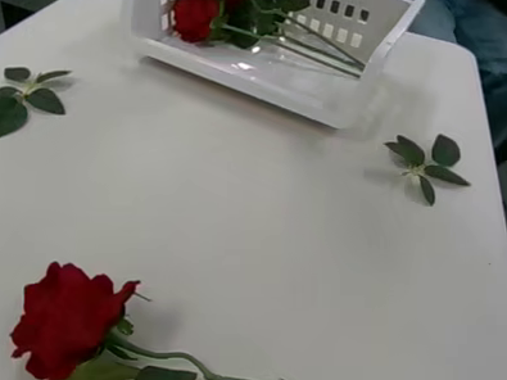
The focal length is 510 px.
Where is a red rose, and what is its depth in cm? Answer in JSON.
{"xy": [64, 320], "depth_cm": 33.3}
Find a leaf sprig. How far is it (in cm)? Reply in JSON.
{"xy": [446, 154], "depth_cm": 65.1}
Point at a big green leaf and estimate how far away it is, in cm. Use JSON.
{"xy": [99, 376], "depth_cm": 34.4}
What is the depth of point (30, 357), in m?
0.38
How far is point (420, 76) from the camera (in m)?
0.82
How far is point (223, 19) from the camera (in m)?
0.77
